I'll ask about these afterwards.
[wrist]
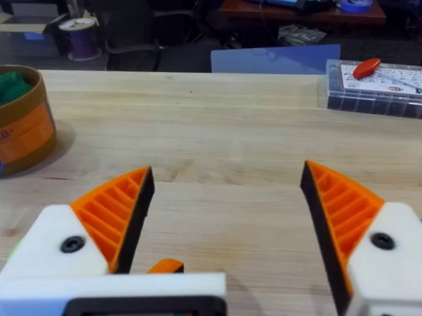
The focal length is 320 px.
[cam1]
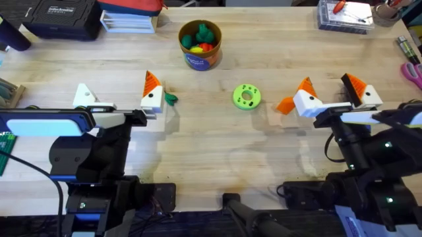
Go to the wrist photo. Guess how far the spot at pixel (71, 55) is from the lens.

290 centimeters

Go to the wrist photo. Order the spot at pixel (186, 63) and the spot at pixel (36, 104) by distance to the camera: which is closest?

the spot at pixel (36, 104)

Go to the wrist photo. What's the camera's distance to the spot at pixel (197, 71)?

153 centimeters

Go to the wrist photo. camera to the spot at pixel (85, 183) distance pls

41 centimeters

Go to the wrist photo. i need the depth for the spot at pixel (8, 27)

284 centimeters

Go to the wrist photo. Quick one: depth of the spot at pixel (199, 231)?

35 centimeters

